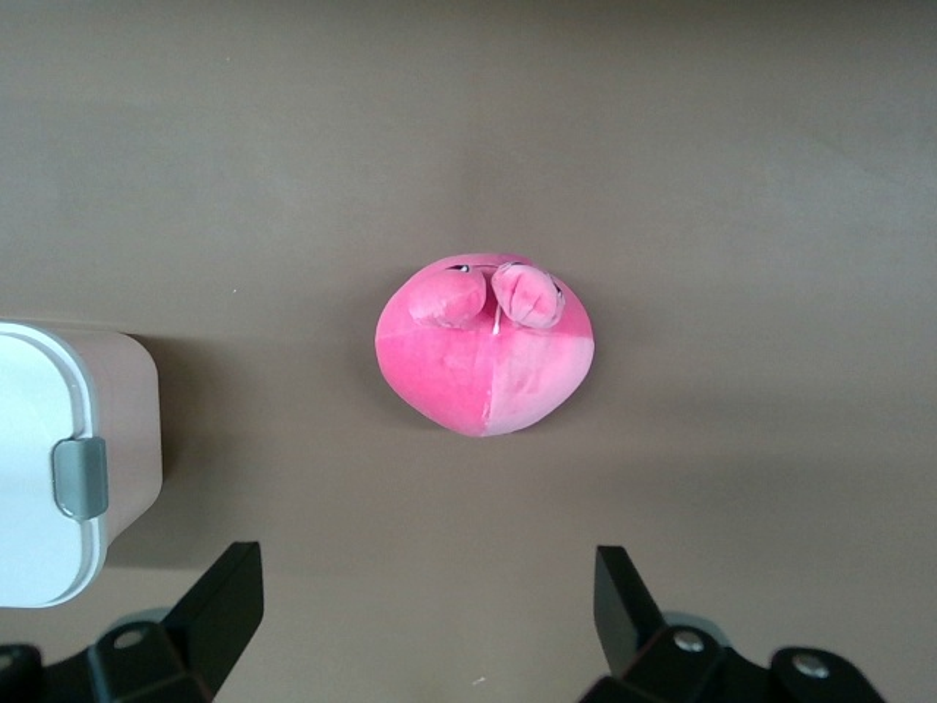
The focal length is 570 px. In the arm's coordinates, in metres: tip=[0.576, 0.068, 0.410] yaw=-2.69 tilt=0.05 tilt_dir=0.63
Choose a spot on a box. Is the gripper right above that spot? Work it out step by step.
Box: pixel (79, 396)
Where the gripper would land: (472, 386)
Error right in the image ≈ -0.303 m
Error up in the image ≈ -0.004 m
Image right, in the arm's axes = (cos(yaw), sin(yaw)) = (cos(-2.69), sin(-2.69)) = (-0.900, -0.436)
Image up, in the arm's axes = (-sin(yaw), cos(yaw)) = (0.436, -0.900)
Move = error right · image right + error up · image up = -0.303 · (-0.900, -0.436) + (-0.004) · (0.436, -0.900) = (0.271, 0.136) m
New position = tip + move = (0.576, 0.068) + (0.271, 0.136) = (0.847, 0.204) m
Length of the move = √(0.271² + 0.136²) = 0.303 m
Lined up (within 0.02 m)? 0.303 ≥ 0.02, so no
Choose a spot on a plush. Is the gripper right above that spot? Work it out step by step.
Plush: pixel (483, 340)
Where the gripper would land: (472, 386)
Error right in the image ≈ 0.010 m
Error up in the image ≈ 0.036 m
Image right, in the arm's axes = (cos(yaw), sin(yaw)) = (cos(-2.69), sin(-2.69)) = (-0.900, -0.436)
Image up, in the arm's axes = (-sin(yaw), cos(yaw)) = (0.436, -0.900)
Move = error right · image right + error up · image up = 0.010 · (-0.900, -0.436) + 0.036 · (0.436, -0.900) = (0.007, -0.037) m
New position = tip + move = (0.576, 0.068) + (0.007, -0.037) = (0.583, 0.031) m
Length of the move = √(0.007² + (-0.037)²) = 0.038 m
Lined up (within 0.02 m)? 0.038 ≥ 0.02, so no
